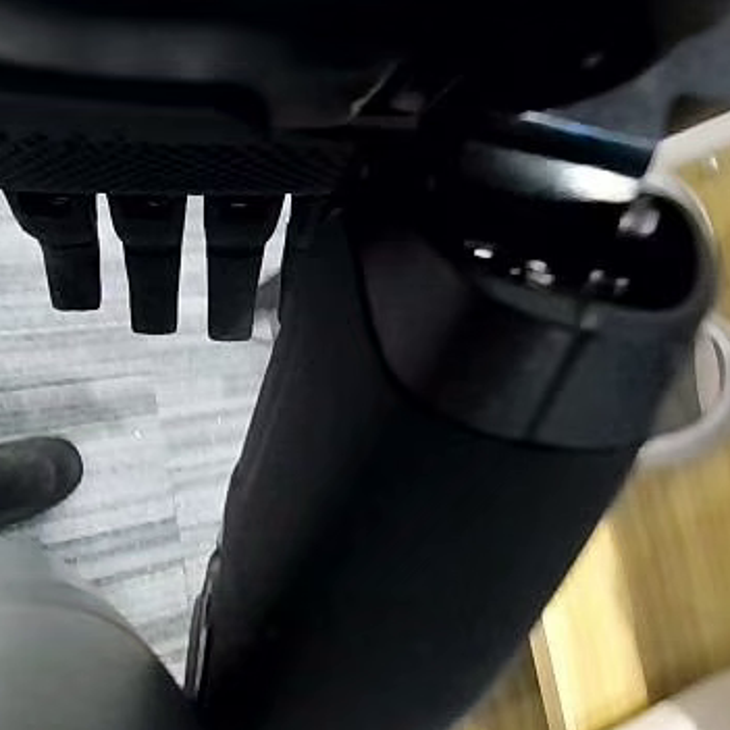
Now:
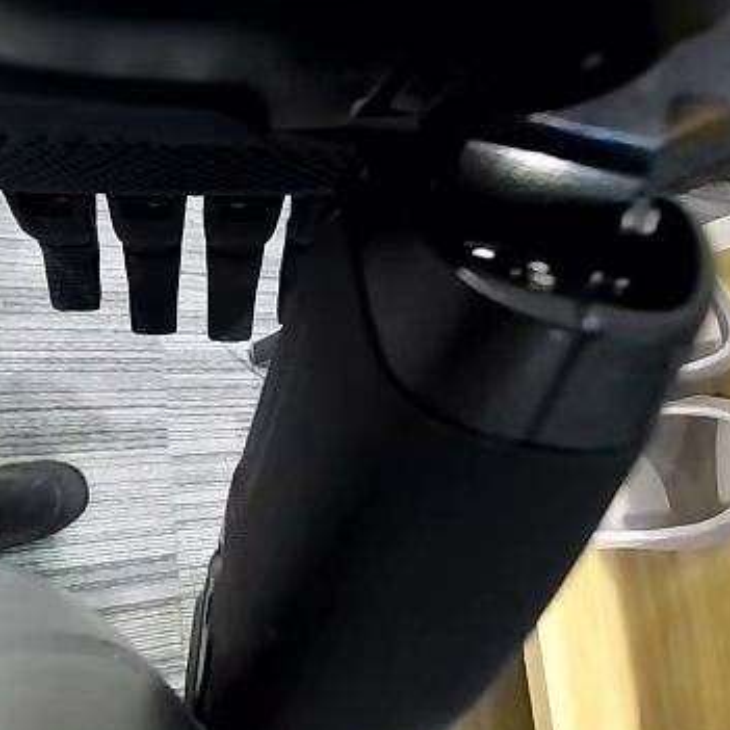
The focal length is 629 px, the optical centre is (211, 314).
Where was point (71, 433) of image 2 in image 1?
[63, 409]
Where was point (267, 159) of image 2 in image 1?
on the gripper
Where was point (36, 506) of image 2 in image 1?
[31, 482]
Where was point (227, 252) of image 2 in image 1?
on the gripper
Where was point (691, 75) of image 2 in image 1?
on the gripper
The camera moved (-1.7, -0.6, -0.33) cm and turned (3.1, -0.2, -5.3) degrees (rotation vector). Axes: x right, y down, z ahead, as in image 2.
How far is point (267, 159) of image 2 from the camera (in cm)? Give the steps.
Same point in image 1: it moves with the camera, so can't triangulate
Estimated depth ≈ 7.1 cm
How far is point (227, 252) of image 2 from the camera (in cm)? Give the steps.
Same point in image 1: it moves with the camera, so can't triangulate
Estimated depth ≈ 13.5 cm
